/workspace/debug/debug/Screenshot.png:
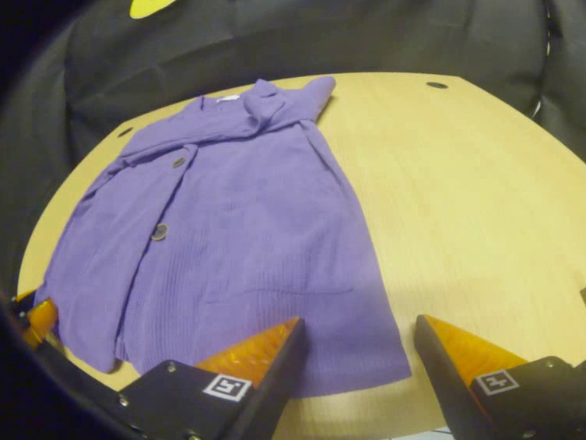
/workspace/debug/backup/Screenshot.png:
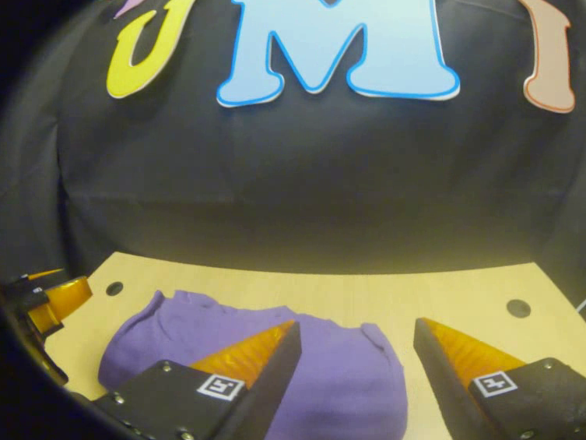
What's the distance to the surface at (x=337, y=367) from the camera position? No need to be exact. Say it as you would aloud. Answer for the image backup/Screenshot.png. Twenty-seven centimetres.
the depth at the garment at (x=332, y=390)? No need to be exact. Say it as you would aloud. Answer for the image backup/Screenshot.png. Twenty-three centimetres.
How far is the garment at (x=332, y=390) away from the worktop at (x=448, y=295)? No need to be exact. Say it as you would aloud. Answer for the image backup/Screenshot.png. Twenty-seven centimetres.
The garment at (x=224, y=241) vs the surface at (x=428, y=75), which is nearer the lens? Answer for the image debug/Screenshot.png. The garment at (x=224, y=241).
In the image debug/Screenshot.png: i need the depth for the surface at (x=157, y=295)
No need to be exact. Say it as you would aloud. Seventeen centimetres.
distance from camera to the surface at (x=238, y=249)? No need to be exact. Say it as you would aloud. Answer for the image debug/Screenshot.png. Twenty centimetres.
